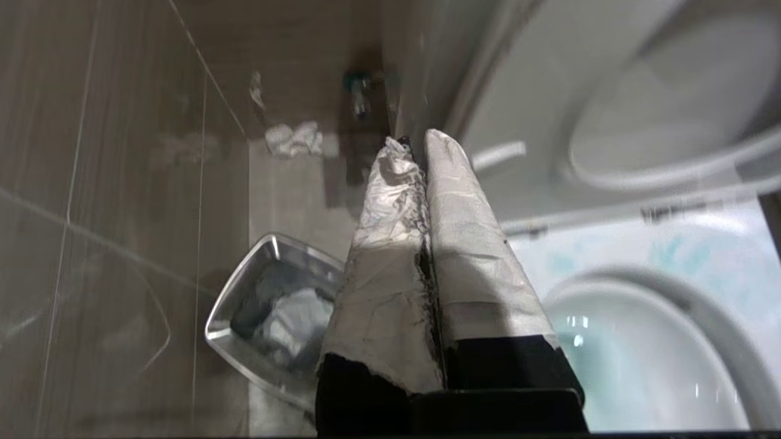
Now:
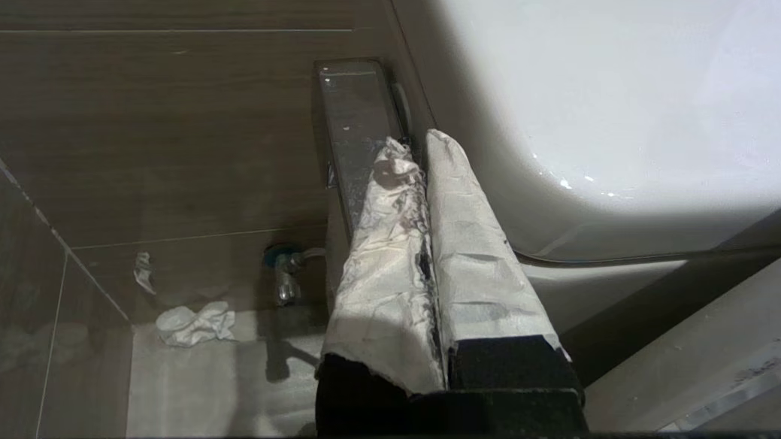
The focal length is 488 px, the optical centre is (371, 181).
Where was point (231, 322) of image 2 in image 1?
[320, 141]
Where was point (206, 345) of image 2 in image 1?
[301, 157]
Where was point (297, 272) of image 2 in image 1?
[367, 92]
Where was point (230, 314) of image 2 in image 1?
[319, 134]
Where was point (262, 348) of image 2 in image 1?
[343, 162]
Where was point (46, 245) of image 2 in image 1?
[193, 59]
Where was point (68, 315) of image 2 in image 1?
[209, 113]
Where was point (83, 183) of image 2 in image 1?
[216, 12]
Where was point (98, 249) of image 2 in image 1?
[225, 69]
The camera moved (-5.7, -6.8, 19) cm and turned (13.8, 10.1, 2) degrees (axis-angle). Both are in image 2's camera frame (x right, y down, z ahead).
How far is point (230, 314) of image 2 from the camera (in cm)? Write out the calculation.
Match in image 1: (319, 134)
Lens distortion: small
Corrected for the turn = (319, 134) rotated by (-13.8, -10.1, -2) degrees = (229, 256)
Shift in y = 256 − 314 = -58 px
Pixels from centre = 256 − 181 = 75 px
Depth = (focal length × move down − pixels from centre × move ahead) ÷ shift = (488 × (-6.8) − 75 × 19) ÷ (-58) = (-3318.4 − 1425) ÷ (-58) = -4743.4 ÷ (-58) = 81.8 cm
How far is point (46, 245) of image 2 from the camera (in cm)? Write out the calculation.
Match in image 1: (193, 59)
Lens distortion: small
Corrected for the turn = (193, 59) rotated by (-13.8, -10.1, -2) degrees = (92, 182)
Shift in y = 182 − 245 = -63 px
Pixels from centre = 182 − 181 = 1 px
Depth = (focal length × move down − pixels from centre × move ahead) ÷ shift = (488 × (-6.8) − 1 × 19) ÷ (-63) = (-3318.4 − 19) ÷ (-63) = -3337.4 ÷ (-63) = 53.0 cm
